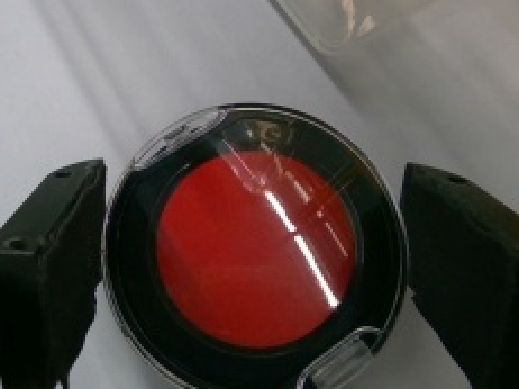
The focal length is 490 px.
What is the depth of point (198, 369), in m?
0.076
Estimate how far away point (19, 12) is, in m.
0.156
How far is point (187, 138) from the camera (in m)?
0.089
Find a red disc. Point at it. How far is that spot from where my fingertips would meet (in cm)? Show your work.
Where the fingertips would meet: pixel (242, 185), depth ≈ 11.2 cm
Red disc: pixel (255, 246), depth ≈ 8.2 cm
Forward = object depth - fingertip depth = 8.2 - 11.2 = -3.0 cm
Right of the fingertips ≈ 0.0 cm
Down from the fingertips ≈ 0.8 cm
Total distance = √(forward² + right² + down²) = √((-3.0)² + 0.0² + 0.8²) = 3.1 cm
